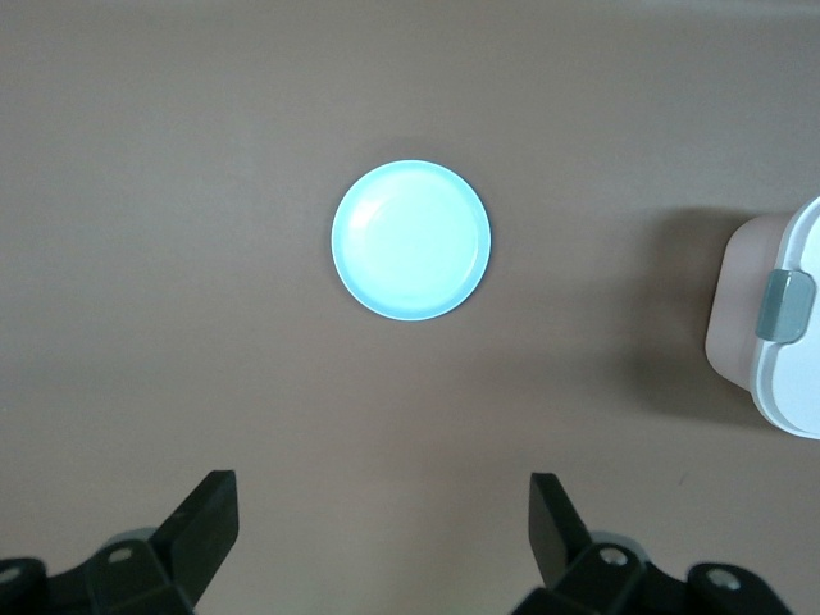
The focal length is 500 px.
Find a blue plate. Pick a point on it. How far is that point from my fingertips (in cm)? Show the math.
Where the fingertips would meet: at (382, 500), depth ≈ 16.4 cm
Blue plate: at (411, 227), depth ≈ 58.4 cm
Ahead = object depth − fingertip depth = 58.4 − 16.4 = 42.0 cm
Right of the fingertips ≈ 0.8 cm
Down from the fingertips ≈ -16.3 cm
Distance = √(ahead² + right² + down²) = √(42.0² + 0.8² + (-16.3)²) = 45.1 cm
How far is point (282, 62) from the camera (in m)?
0.568
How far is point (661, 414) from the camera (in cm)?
61.8
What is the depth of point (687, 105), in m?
0.565
